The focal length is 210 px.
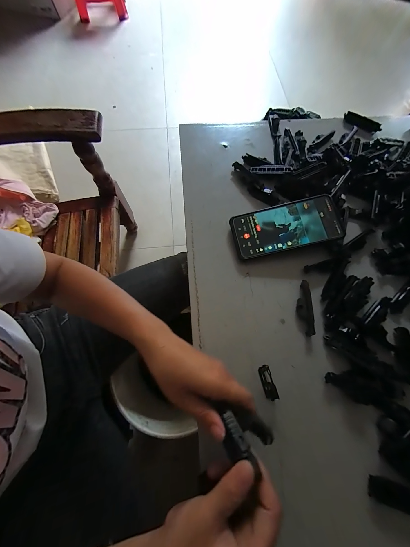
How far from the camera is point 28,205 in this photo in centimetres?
66.0

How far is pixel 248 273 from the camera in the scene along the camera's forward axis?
329mm

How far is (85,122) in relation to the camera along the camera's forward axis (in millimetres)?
508

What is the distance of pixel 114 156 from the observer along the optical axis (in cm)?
123.4

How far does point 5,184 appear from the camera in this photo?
25.18 inches

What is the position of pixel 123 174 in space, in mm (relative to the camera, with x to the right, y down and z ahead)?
(-495, -604, 1248)

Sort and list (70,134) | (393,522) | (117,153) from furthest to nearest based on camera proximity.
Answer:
(117,153), (70,134), (393,522)

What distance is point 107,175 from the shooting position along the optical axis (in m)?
0.65

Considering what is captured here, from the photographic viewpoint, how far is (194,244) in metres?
0.35

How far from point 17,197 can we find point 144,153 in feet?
2.69

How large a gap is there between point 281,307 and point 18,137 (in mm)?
678

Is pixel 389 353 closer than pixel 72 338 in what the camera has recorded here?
Yes

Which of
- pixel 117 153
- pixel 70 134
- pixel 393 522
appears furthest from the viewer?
pixel 117 153

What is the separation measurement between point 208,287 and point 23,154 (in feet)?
4.94

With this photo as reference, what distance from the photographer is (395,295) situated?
31.9cm

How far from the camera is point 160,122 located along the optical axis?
1.29 metres

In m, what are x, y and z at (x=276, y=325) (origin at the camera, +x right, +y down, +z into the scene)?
(0.107, 0.077, 0.305)

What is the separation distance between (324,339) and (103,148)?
56.68 inches

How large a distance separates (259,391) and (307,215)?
0.901 feet

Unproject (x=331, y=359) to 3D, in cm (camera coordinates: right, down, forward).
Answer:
(17.4, 11.8, 28.2)

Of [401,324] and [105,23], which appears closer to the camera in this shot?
[401,324]

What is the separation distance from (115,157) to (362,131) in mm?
1249

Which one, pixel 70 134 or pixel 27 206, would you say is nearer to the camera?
pixel 70 134
